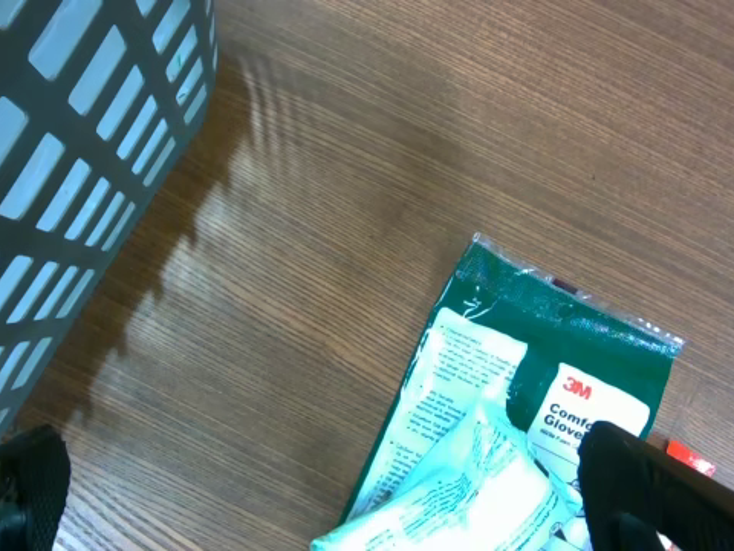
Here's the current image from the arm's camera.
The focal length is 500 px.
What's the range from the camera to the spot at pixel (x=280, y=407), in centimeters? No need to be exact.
27 cm
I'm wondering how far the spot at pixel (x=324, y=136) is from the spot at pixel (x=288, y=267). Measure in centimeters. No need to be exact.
8 cm
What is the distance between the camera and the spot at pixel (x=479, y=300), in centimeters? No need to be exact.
28 cm
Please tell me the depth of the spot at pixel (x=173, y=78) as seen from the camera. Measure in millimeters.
191 mm
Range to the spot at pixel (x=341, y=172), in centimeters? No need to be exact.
29 cm
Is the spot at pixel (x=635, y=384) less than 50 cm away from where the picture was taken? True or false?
true
